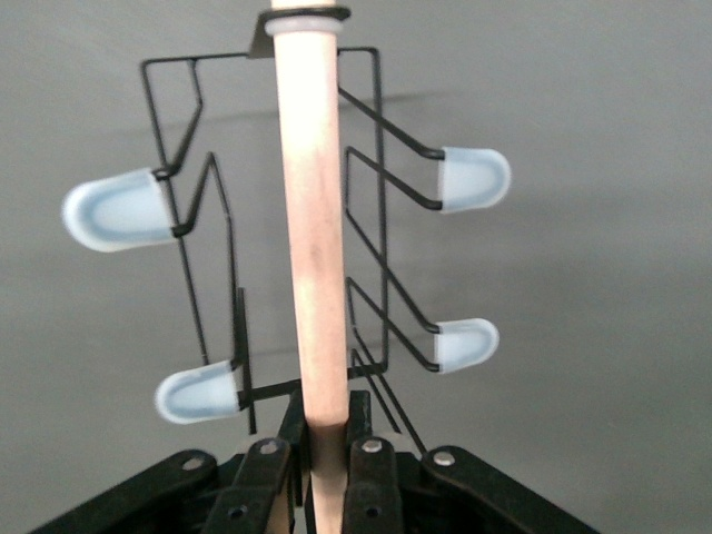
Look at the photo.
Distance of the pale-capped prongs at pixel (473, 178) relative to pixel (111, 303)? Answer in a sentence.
distance from pixel (111, 303) to the pale-capped prongs at pixel (473, 178) is roughly 41.5 cm
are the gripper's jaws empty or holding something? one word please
holding
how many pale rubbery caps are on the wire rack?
there are four pale caps on the rack.
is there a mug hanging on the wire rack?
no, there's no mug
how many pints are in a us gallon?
there are 8 pints in a us gallon.
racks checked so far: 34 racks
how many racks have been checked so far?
34 racks
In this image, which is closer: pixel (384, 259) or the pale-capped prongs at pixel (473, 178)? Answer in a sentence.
Looking at pixel (384, 259) and the pale-capped prongs at pixel (473, 178), the camera sits closer to the pale-capped prongs at pixel (473, 178).
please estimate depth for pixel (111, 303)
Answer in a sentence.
Pixel (111, 303) has a depth from the camera of 43.2 cm.
